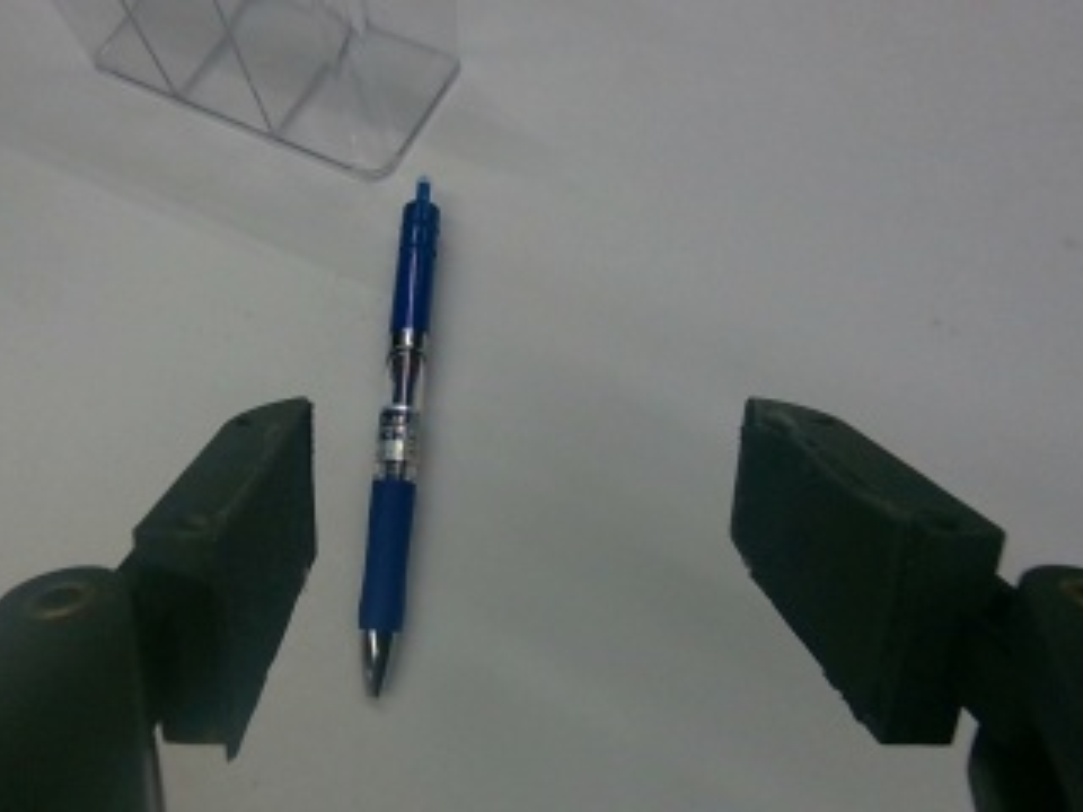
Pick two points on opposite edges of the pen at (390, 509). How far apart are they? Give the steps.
True span ≈ 14.8 cm
Opposite edges: (373, 695), (423, 176)
Span in the image = √((423 − 373)² + (695 − 176)²) = 521 px
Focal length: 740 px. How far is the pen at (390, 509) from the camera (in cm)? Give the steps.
Depth = focal length × true span ÷ span in the image = 740 × 14.8 ÷ 521 = 21.0 cm
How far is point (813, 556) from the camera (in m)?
0.083
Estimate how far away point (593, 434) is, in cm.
20.6
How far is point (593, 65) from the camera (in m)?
0.254
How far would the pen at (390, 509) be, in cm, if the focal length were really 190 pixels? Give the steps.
Depth = focal length × true span ÷ span in the image = 190 × 14.8 ÷ 521 = 5.4 cm
